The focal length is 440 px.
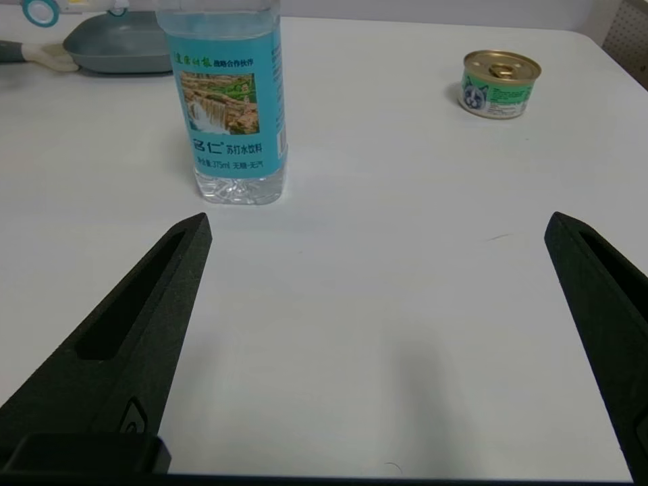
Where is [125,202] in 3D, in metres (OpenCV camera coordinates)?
(-0.130, -0.027, 0.291)

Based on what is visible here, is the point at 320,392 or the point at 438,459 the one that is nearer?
the point at 438,459

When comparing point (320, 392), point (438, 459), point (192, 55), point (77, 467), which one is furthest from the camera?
point (192, 55)

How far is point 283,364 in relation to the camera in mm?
205

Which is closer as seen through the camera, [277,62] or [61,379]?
[61,379]

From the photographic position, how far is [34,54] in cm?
44.0

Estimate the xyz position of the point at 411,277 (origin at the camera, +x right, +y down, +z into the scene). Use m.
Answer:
(0.049, 0.019, 0.245)

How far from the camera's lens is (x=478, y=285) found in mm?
240

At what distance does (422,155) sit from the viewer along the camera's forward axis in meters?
0.335

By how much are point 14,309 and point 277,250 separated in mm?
138

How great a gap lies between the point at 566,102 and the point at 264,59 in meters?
0.313

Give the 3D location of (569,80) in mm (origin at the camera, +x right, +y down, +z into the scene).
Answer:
(252, -167, 440)

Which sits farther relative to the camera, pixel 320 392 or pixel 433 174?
pixel 433 174

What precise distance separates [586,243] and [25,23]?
2.178 ft

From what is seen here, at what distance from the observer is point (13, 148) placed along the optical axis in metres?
0.337

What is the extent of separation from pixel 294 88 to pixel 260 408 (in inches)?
12.39

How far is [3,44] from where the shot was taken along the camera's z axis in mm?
439

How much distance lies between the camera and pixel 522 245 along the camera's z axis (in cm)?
26.4

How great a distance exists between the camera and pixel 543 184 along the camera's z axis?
0.309 meters

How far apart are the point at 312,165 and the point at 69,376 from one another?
0.269m

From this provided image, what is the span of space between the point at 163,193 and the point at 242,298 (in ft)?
0.365

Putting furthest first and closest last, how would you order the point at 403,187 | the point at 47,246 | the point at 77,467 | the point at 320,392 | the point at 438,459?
the point at 403,187 → the point at 47,246 → the point at 320,392 → the point at 438,459 → the point at 77,467

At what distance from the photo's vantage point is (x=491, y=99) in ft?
1.189
